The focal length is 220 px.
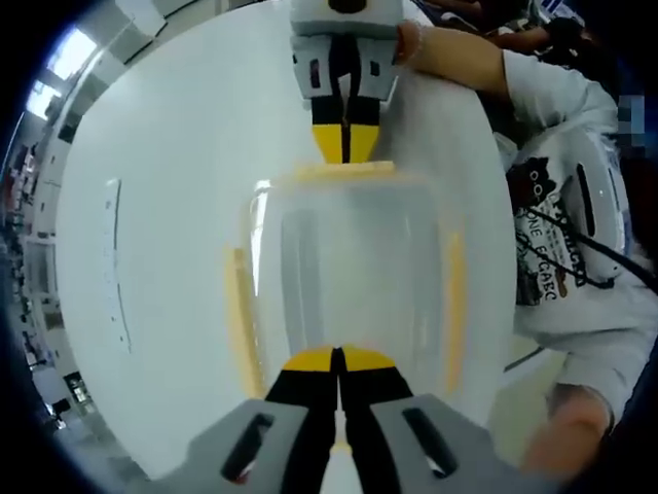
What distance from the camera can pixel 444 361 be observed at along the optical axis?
0.194 m

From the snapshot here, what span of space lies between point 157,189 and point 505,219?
441 millimetres

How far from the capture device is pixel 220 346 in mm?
202

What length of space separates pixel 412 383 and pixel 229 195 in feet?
0.936

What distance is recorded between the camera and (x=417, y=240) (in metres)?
0.199

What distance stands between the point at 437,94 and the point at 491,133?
8.9cm

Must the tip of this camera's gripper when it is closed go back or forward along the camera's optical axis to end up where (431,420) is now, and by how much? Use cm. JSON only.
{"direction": "back", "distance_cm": 8.2}

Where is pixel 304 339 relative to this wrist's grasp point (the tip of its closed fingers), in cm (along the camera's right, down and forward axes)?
(-2.7, 4.1, 7.5)

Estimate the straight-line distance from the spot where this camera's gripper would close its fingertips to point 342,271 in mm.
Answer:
81

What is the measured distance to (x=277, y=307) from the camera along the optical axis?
20.1 cm

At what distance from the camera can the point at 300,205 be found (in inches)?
8.00

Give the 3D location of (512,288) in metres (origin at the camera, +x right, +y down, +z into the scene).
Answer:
(0.217, 0.052, 0.194)

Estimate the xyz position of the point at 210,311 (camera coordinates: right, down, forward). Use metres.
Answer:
(-0.137, 0.072, 0.203)

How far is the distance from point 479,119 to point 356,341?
310 millimetres

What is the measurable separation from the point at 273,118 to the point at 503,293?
13.14 inches

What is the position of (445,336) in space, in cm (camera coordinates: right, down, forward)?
(11.8, 9.6, 19.5)

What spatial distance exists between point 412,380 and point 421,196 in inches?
7.76

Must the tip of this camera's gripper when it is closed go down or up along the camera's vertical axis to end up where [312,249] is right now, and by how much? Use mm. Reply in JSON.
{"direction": "up", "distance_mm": 47}

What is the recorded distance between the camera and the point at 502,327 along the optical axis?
193mm

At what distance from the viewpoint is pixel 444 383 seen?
193mm

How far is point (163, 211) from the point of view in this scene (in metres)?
0.209

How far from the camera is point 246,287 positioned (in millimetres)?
202
